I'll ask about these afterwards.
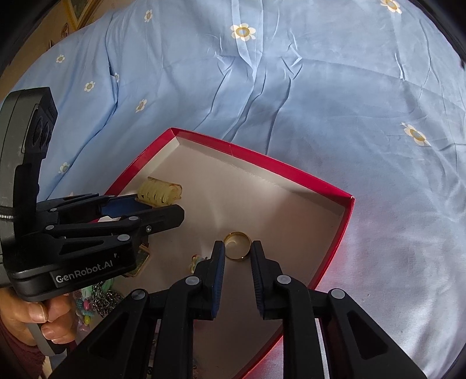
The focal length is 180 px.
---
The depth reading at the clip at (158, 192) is 146 millimeters.
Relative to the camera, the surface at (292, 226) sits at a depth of 129 millimeters.
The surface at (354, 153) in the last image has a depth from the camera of 142 millimeters.
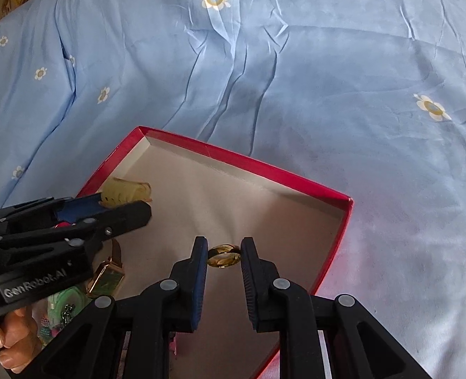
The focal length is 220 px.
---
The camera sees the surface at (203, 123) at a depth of 253 millimeters.
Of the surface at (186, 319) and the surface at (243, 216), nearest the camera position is the surface at (186, 319).
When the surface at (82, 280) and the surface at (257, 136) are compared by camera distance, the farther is the surface at (257, 136).
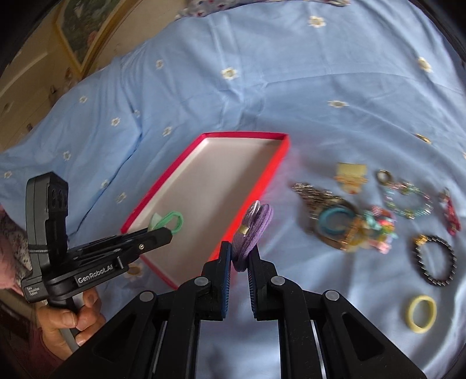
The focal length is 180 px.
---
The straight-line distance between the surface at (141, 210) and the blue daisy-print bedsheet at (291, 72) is 504 millimeters.
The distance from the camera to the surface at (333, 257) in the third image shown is 156 millimeters.
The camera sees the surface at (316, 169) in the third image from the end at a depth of 151 millimeters.
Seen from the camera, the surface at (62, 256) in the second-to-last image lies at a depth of 67 millimeters.
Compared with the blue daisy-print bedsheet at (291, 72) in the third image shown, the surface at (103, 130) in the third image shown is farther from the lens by 251 millimeters.
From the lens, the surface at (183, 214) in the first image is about 144 millimeters away.
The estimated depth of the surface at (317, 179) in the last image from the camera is 232 millimeters.
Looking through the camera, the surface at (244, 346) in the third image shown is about 122 millimeters away.
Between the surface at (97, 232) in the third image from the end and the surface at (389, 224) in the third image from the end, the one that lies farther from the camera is the surface at (389, 224) in the third image from the end.
